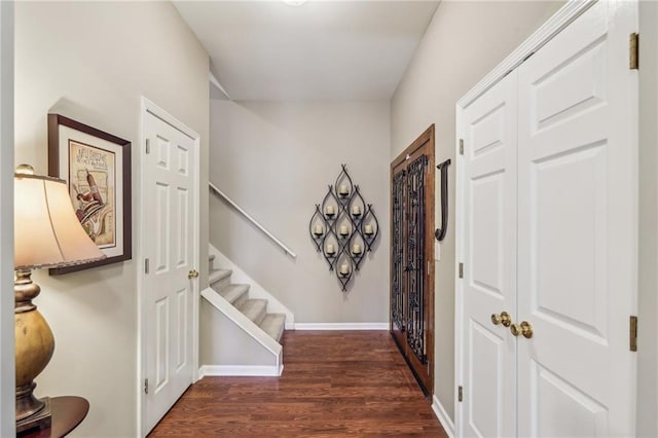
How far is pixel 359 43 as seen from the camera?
2.71m

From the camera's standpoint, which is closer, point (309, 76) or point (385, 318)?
point (309, 76)

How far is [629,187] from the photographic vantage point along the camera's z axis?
86 centimetres

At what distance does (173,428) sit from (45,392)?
3.54ft

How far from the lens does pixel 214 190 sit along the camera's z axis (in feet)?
13.2

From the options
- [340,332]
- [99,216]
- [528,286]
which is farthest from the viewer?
[340,332]

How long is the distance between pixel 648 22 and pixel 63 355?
221cm

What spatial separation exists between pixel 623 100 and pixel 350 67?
2595 millimetres

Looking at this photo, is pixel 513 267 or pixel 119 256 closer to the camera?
pixel 513 267

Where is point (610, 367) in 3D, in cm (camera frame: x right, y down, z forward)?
(78, 41, 91)

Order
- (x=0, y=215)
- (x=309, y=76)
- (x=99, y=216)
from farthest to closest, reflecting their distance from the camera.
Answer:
(x=309, y=76) > (x=99, y=216) > (x=0, y=215)

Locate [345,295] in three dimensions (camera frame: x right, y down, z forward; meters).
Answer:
(0.21, 0.95, 4.11)

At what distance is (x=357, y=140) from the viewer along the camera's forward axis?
411 cm

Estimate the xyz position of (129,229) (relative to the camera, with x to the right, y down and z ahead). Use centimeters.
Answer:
(-110, 6, 182)

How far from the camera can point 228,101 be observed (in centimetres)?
409

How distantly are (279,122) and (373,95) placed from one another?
119 centimetres

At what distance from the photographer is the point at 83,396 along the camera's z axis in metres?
1.48

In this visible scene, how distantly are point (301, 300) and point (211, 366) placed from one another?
1.43m

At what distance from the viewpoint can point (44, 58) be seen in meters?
1.28

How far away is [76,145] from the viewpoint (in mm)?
1415

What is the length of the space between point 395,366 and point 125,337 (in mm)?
2217

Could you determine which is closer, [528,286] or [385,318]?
[528,286]

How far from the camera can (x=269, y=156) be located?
4.11 meters
